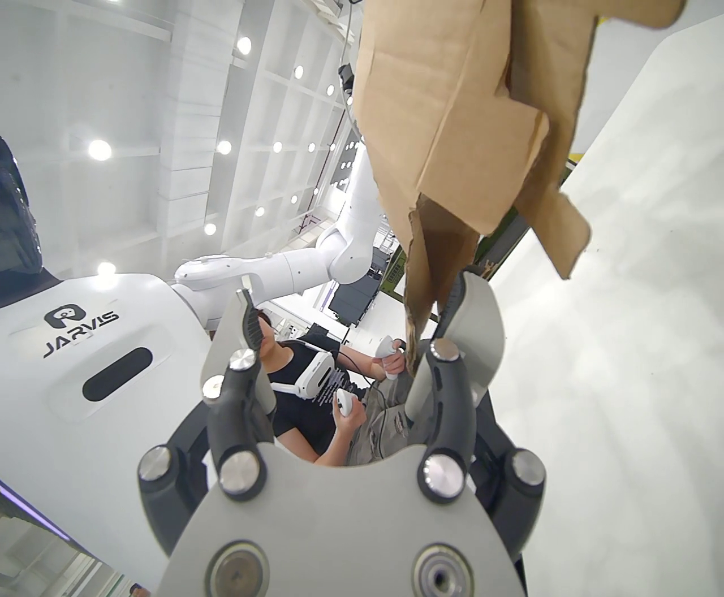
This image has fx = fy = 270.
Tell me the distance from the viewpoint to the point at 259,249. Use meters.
about 6.410 m
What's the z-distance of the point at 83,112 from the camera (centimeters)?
about 298.1 cm
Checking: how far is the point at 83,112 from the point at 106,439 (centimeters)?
about 470.9 cm
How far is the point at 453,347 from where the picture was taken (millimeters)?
about 81 mm
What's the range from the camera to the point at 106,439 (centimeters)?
about 23.3 cm
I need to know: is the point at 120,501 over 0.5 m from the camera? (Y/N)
N
